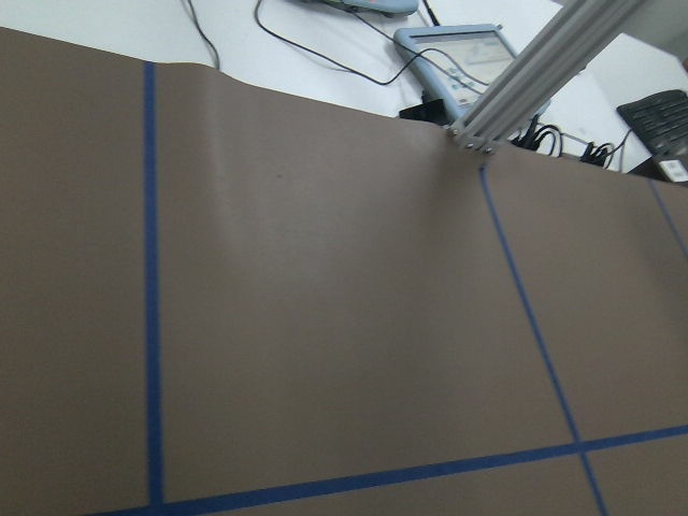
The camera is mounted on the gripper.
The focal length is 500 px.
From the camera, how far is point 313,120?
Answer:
Approximately 545mm
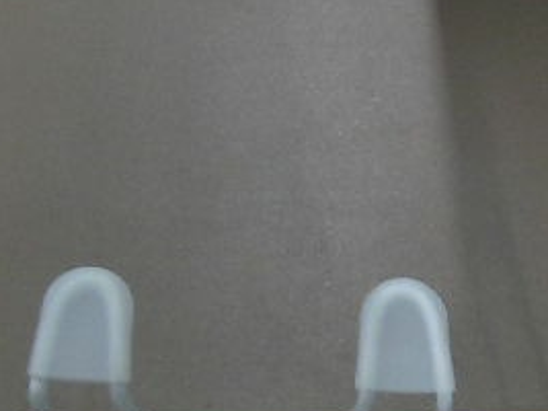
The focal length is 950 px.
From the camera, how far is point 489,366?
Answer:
Approximately 358mm
